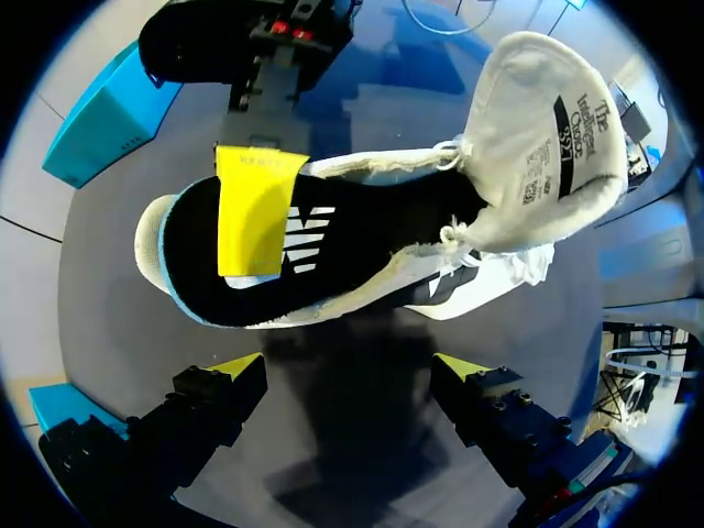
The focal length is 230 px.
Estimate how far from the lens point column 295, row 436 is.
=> Roughly 16.0cm from the viewpoint.
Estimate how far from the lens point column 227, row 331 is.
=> Roughly 17.3cm from the viewpoint.
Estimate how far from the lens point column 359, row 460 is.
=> Roughly 15.6cm from the viewpoint.
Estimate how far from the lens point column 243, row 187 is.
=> Roughly 6.1cm from the viewpoint.
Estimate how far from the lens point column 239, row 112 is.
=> Roughly 21.1cm from the viewpoint.
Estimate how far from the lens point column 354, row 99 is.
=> Roughly 21.4cm from the viewpoint.
